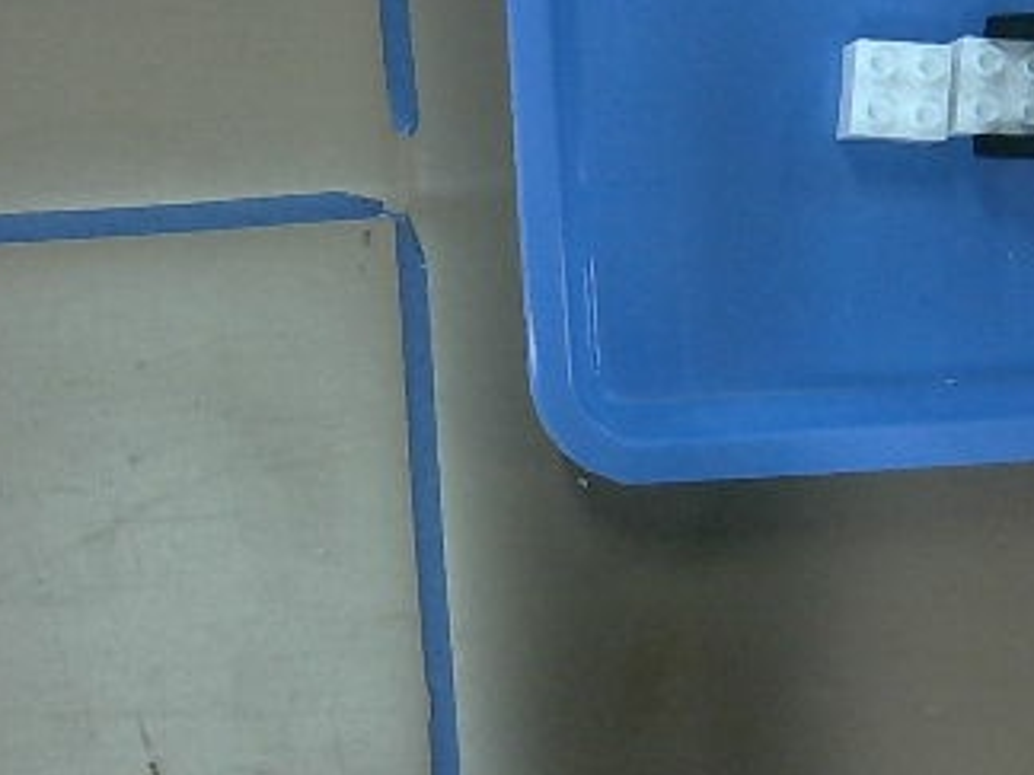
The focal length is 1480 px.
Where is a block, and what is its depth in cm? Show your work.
Pixel: (895, 84)
Endpoints: (845, 88), (950, 93)
Apparent size = sqrt((950 - 845)^2 + (93 - 88)^2) = 105 px
Real size ≈ 3.5 cm
Distance from the camera = focal length * real size / apparent size = 1480 * 3.5 / 105 = 49.3 cm
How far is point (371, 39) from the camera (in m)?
0.511
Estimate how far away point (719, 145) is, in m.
0.509
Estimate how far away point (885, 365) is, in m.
0.512
